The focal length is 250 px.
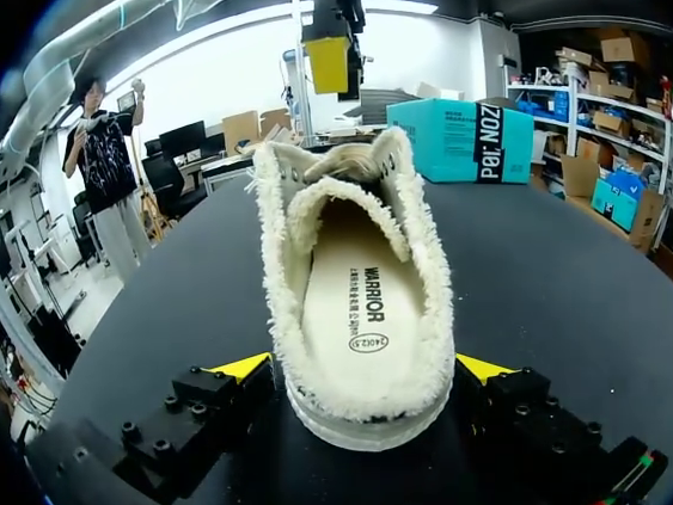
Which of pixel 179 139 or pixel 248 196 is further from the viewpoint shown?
pixel 179 139

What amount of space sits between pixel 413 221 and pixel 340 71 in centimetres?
10.7

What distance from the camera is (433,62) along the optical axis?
7.815 feet

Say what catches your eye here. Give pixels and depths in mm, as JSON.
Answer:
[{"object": "shoe", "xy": [360, 257], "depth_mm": 162}, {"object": "shoebox", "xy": [473, 136], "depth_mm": 338}, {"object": "white insole", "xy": [360, 297], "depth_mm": 132}]

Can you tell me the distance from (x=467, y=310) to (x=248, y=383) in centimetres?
13.4

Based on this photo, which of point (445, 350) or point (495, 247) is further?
point (495, 247)

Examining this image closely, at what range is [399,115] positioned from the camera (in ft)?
1.63

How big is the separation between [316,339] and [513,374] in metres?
0.08

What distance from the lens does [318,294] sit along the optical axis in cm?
13.7

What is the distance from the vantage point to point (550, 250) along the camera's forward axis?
0.19m

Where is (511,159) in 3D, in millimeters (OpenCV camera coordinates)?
(313, -176, 354)

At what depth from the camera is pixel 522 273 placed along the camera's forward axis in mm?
164

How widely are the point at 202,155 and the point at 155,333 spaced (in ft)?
10.01

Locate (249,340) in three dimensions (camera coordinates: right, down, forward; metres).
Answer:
(-0.056, 0.055, 0.146)

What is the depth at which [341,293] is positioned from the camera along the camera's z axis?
137 mm

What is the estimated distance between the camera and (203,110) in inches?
95.10

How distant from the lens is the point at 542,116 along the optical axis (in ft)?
6.11

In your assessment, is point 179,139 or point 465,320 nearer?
point 465,320
